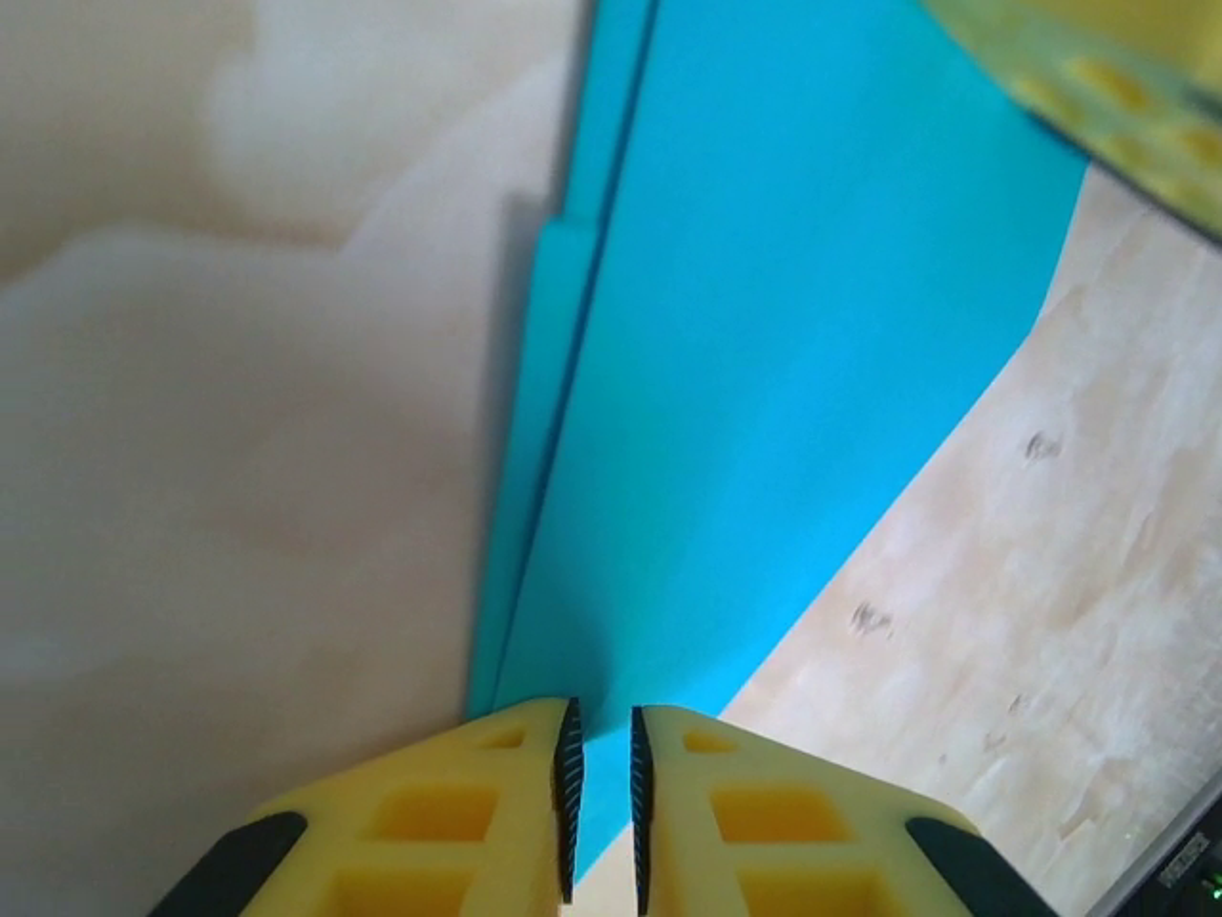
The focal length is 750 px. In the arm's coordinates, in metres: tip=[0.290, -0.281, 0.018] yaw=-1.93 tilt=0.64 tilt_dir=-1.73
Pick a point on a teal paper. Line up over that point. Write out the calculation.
Teal paper: at (825, 266)
Where the gripper would land: (592, 727)
Gap right in the image ≈ 0.034 m
Gap up in the image ≈ 0.057 m
Image right, in the arm's axes = (cos(yaw), sin(yaw)) = (cos(-1.93), sin(-1.93)) = (-0.352, -0.936)
Image up, in the arm's axes = (-sin(yaw), cos(yaw)) = (0.936, -0.352)
Move = gap right · image right + gap up · image up = 0.034 · (-0.352, -0.936) + 0.057 · (0.936, -0.352) = (0.041, -0.052) m
New position = tip + move = (0.290, -0.281) + (0.041, -0.052) = (0.331, -0.333) m
Length of the move = √(0.041² + (-0.052)²) = 0.066 m
Lined up to begin with (within 0.02 m)? 0.066 ≥ 0.02, so no
